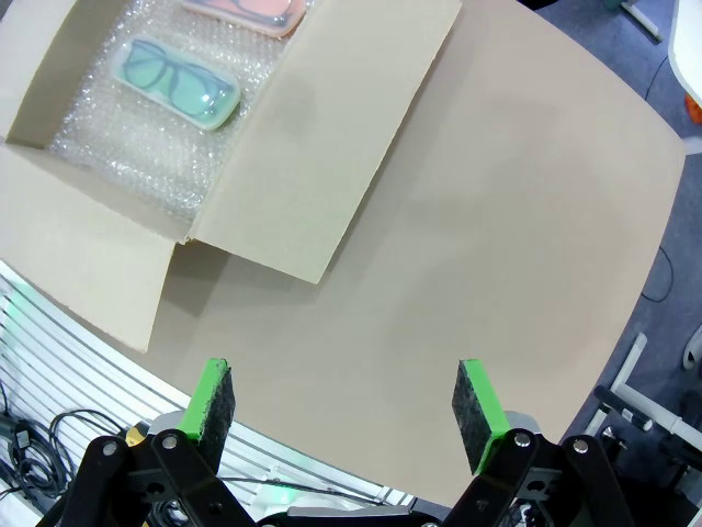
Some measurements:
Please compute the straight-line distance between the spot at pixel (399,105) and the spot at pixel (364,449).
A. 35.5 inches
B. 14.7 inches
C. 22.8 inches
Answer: B. 14.7 inches
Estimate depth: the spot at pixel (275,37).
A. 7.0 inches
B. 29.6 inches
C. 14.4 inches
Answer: C. 14.4 inches
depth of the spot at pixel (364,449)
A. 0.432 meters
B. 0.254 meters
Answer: A. 0.432 meters
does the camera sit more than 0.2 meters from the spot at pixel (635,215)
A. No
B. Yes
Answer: B. Yes
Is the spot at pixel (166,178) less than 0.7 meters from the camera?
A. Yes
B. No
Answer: A. Yes
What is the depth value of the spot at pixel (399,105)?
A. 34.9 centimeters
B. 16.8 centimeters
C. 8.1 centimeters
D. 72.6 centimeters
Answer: A. 34.9 centimeters
